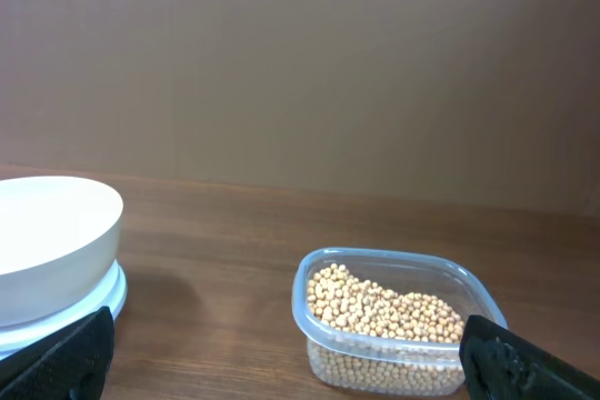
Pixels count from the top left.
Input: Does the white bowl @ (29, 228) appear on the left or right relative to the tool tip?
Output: left
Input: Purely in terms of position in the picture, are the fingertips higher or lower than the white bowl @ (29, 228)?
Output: lower
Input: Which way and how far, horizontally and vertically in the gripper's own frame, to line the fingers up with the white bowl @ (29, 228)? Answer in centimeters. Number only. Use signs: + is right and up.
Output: (-26.5, -10.6)
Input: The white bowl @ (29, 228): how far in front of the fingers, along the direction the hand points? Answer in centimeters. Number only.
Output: 24.4
